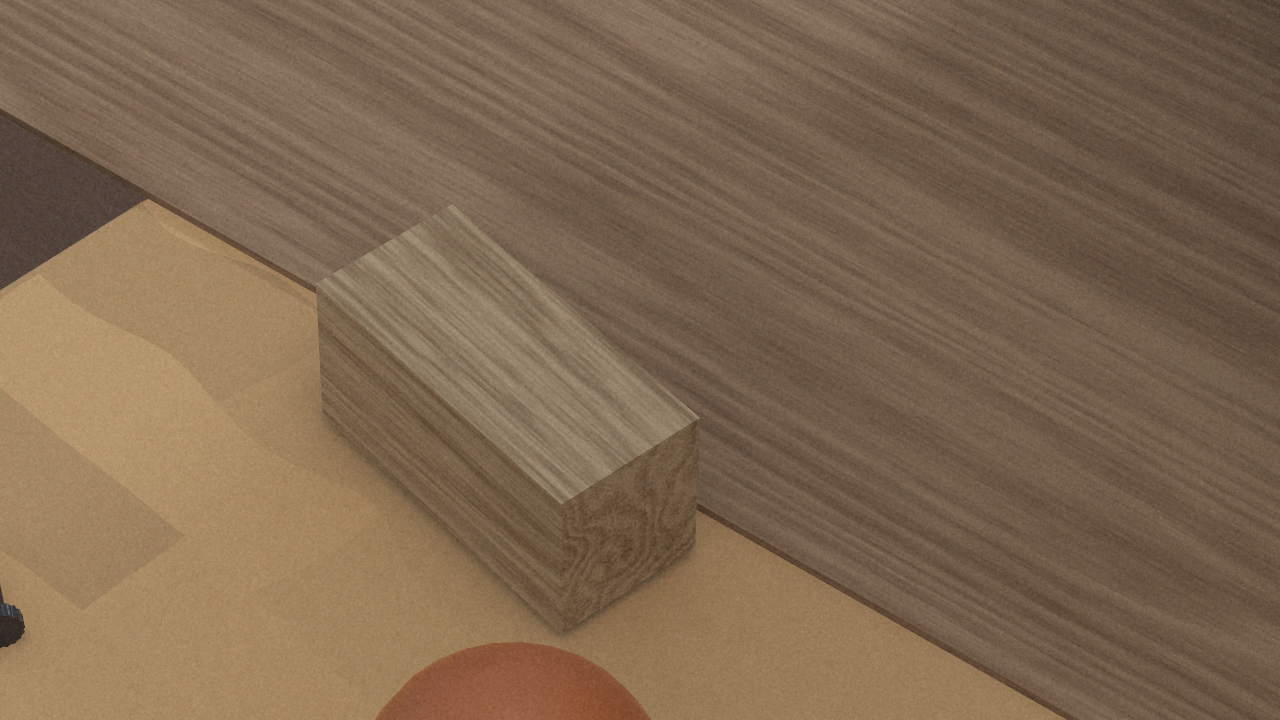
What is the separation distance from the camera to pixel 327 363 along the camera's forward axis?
91.5 centimetres

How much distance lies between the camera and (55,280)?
0.955m

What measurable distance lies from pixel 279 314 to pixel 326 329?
1.73 inches

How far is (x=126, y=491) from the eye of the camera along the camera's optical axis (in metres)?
0.917

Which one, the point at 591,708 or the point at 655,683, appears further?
the point at 655,683

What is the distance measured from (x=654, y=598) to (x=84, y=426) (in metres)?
0.120

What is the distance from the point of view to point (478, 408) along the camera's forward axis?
0.880 metres

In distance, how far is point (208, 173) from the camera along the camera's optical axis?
974 mm

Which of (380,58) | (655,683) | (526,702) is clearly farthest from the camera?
(380,58)

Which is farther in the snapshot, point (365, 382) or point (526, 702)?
point (365, 382)

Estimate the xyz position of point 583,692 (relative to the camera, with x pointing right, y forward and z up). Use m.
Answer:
(-0.010, 0.815, -0.057)

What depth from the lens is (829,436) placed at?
3.039 ft

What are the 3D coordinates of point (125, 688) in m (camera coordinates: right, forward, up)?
(-0.096, 0.883, -0.062)

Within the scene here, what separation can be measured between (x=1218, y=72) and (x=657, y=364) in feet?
0.483

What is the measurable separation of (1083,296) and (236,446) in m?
0.174

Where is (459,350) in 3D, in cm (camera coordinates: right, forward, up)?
(-3.4, 89.0, 0.2)

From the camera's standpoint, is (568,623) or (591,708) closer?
(591,708)

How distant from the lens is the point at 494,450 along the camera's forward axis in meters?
0.875

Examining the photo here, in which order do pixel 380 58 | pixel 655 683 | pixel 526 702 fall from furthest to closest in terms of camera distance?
1. pixel 380 58
2. pixel 655 683
3. pixel 526 702

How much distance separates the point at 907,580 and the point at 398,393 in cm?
10.4

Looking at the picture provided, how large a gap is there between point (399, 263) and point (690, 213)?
0.085m

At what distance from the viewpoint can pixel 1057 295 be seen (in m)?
0.954

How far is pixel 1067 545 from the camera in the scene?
0.908 metres
